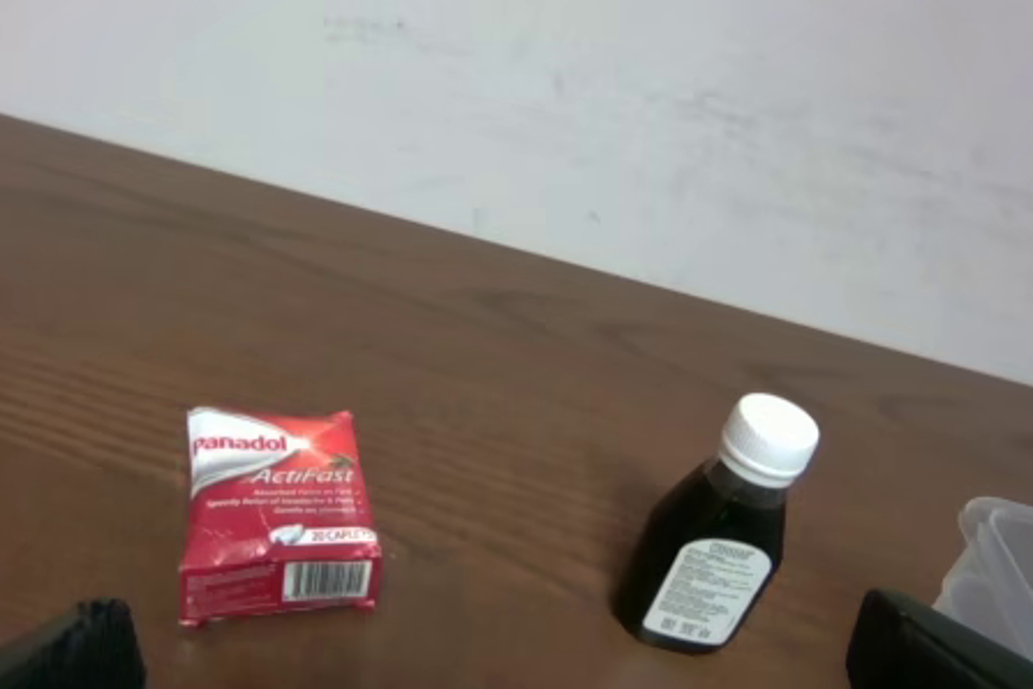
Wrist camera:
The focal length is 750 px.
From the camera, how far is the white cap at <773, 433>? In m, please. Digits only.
0.255
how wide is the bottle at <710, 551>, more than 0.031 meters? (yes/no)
yes
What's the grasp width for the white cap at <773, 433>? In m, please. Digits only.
0.030
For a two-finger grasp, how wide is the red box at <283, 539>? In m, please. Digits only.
0.064
